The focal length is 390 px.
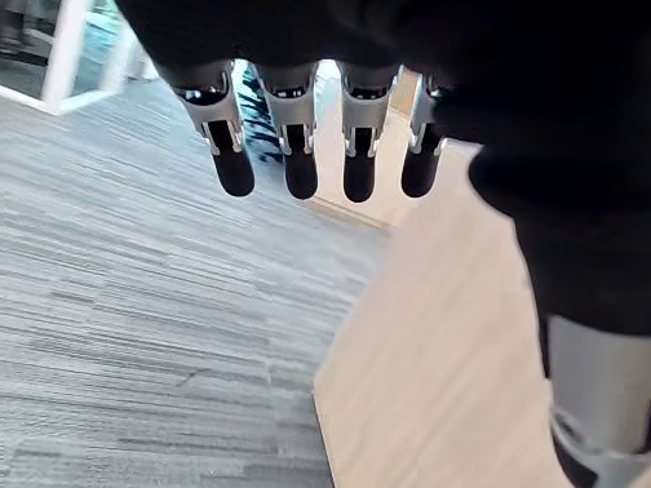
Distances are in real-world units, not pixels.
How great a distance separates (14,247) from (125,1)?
1368 mm

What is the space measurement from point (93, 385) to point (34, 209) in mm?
808

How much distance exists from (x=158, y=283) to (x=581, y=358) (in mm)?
1351

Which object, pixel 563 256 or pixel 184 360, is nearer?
pixel 563 256

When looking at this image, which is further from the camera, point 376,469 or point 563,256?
point 376,469

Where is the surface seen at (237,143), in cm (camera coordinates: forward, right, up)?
(14.1, -3.1, 3.5)

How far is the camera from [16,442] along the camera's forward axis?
0.682 meters

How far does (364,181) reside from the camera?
0.169 metres

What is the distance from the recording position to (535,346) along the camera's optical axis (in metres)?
0.497

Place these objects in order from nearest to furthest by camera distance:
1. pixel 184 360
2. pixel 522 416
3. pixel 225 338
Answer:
pixel 522 416 → pixel 184 360 → pixel 225 338

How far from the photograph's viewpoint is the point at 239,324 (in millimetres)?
1283

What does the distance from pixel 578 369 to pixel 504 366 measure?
1.634 feet

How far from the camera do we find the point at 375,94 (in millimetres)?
127

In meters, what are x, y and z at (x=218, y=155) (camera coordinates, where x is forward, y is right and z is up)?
(0.144, -0.038, 0.031)

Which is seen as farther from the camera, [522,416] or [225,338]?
[225,338]

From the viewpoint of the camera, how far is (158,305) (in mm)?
1196

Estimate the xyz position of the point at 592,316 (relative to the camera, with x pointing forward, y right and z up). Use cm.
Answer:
(8.0, 5.7, -1.6)

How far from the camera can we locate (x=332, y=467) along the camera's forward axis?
83.3 cm

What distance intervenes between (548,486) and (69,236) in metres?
1.421

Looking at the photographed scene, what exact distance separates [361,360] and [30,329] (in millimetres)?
745

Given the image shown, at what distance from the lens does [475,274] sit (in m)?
0.632

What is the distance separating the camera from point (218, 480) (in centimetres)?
77.0

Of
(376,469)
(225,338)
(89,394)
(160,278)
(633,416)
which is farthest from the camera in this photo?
(160,278)
